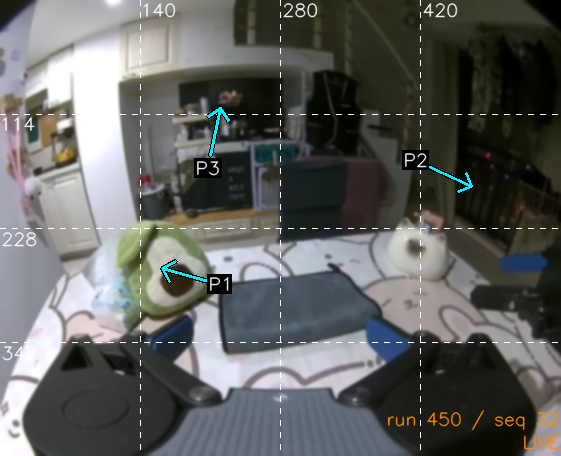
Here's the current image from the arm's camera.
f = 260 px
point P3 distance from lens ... 190 cm
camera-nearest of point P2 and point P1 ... point P1
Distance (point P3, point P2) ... 281 cm
